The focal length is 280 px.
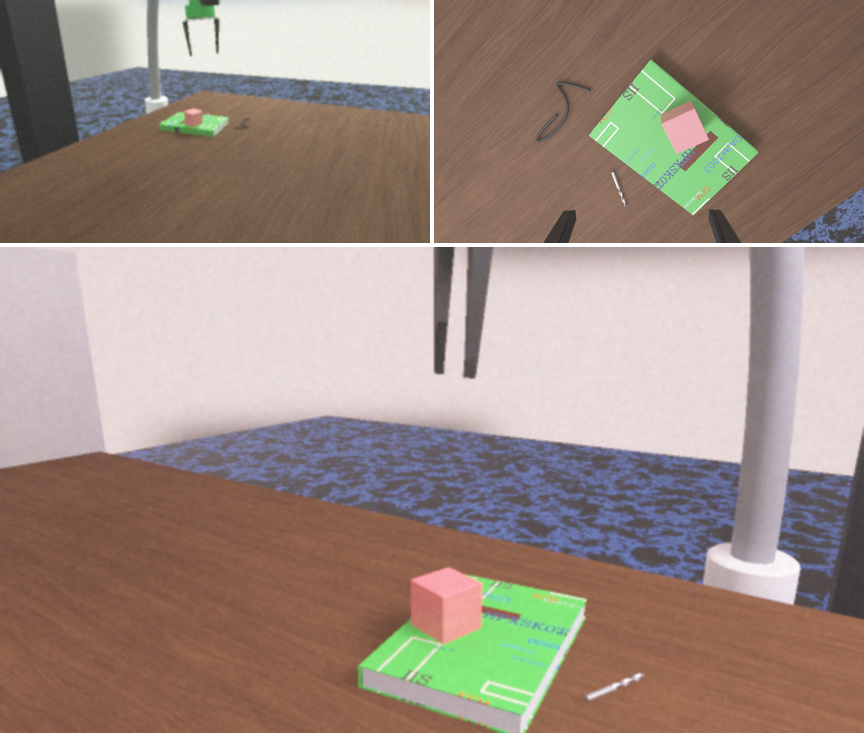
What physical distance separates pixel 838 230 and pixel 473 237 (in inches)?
57.62

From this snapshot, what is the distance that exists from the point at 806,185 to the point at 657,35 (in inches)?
11.88

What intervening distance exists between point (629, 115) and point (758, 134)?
18.1cm

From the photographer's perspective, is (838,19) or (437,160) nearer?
(838,19)

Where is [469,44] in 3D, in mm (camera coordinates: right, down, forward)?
(-233, -100, 361)

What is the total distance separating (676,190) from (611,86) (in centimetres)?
17.0

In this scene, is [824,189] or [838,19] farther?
[824,189]

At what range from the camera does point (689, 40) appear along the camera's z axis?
0.352m

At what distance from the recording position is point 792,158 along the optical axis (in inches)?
15.44

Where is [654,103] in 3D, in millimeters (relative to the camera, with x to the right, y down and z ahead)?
(6, -23, 356)

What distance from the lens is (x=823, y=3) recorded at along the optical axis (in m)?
0.335

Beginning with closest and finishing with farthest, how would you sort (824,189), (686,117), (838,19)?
1. (686,117)
2. (838,19)
3. (824,189)

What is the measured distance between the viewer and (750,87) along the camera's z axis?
1.202 ft

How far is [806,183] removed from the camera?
1.320 ft

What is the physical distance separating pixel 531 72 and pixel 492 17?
8.0cm

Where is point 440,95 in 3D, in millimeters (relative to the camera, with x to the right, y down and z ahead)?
(-285, -35, 381)

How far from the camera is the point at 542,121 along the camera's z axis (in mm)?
387

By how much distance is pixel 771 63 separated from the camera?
357 millimetres

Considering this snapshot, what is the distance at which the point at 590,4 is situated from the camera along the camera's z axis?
1.125 feet

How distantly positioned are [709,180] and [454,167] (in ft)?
1.223

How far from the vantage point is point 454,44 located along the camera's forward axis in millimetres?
361

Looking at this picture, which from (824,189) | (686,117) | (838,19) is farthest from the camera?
(824,189)
